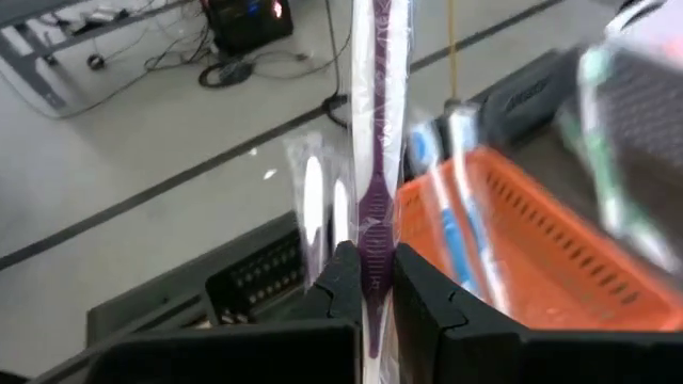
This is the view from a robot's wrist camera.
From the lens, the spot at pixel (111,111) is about 6 ft away.
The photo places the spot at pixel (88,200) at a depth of 5 ft.
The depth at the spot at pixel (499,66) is 6 ft.
